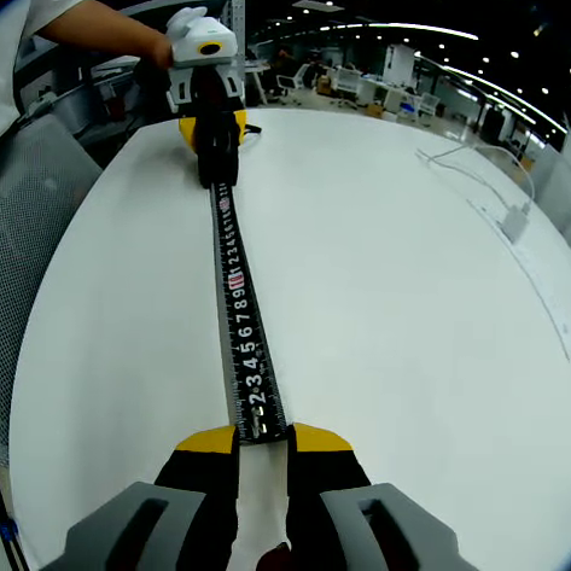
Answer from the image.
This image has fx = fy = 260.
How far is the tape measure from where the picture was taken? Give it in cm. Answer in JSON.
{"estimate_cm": 12}

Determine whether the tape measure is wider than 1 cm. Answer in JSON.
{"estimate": true}

